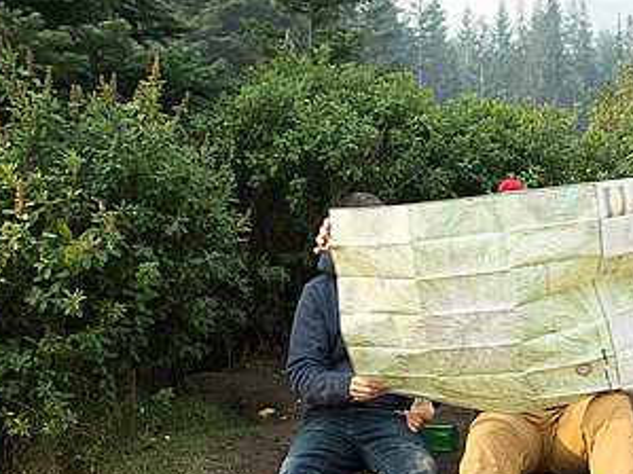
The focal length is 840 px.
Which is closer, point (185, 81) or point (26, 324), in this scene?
point (26, 324)

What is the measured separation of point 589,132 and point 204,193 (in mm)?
4073

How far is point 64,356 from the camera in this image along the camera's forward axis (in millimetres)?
4606

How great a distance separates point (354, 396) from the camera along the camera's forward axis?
143 inches

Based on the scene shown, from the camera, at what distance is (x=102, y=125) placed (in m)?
4.91

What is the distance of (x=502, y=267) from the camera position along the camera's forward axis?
10.5 ft

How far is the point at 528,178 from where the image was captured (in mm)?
6817

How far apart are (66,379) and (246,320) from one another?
1879 millimetres

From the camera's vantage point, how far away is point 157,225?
492 cm

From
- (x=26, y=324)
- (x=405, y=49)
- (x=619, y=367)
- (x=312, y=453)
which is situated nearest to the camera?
(x=619, y=367)

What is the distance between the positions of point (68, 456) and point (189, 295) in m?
1.08

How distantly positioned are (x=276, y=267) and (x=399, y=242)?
305 cm

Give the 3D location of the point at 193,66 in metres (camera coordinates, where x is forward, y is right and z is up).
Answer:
(8.66, -1.20, 1.70)

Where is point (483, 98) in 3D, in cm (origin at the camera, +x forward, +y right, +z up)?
(746, 151, 125)

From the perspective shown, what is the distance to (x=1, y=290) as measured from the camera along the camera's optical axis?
4.55m

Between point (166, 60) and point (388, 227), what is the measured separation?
5.59 m

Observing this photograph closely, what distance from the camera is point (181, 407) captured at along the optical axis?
518 centimetres

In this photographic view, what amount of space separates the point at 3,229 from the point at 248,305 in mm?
2324

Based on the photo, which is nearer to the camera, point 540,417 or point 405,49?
point 540,417

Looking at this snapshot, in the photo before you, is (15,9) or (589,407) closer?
(589,407)

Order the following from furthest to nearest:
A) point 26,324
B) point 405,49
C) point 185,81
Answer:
point 405,49
point 185,81
point 26,324

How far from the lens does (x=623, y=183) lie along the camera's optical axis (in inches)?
125

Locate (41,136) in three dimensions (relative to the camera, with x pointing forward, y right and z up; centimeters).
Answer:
(487, -149, 55)
